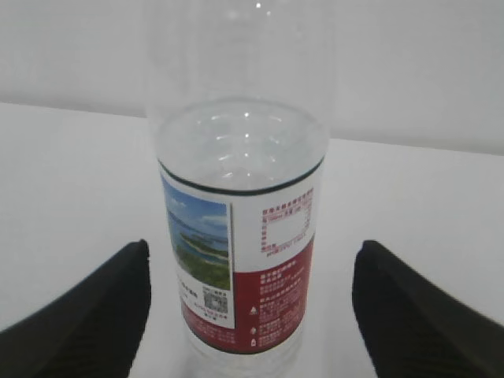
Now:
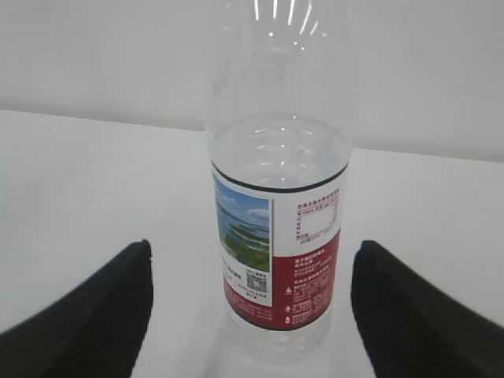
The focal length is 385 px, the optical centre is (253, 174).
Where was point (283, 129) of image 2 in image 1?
[246, 115]
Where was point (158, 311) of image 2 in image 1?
hidden
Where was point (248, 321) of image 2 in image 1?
[209, 344]
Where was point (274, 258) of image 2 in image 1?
[235, 274]
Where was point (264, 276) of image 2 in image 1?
[224, 295]
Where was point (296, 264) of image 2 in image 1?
[262, 281]
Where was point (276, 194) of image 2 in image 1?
[235, 198]
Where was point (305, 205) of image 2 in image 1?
[271, 210]
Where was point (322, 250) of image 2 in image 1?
[293, 262]
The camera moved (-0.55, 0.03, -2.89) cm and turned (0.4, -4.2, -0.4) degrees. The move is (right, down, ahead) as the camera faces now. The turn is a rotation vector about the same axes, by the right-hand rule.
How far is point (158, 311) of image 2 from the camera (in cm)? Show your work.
Same point in image 1: hidden, so can't triangulate
Depth by eye ≈ 25.3 cm
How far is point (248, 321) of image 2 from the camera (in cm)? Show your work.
Same point in image 1: (209, 344)
Lens distortion: small
Without the rotation = (209, 344) rotated by (-0.4, 4.2, 0.4) degrees = (236, 346)
Disparity in y = 346 - 321 = 25 px
Pixels from centre = 346 - 174 = 172 px
Depth = (focal length × move down - pixels from centre × move ahead) / disparity = (385 × 0.03 - 172 × (-2.89)) / 25 = (11.55 - (-497.08)) / 25 = 508.63 / 25 = 20.3 cm
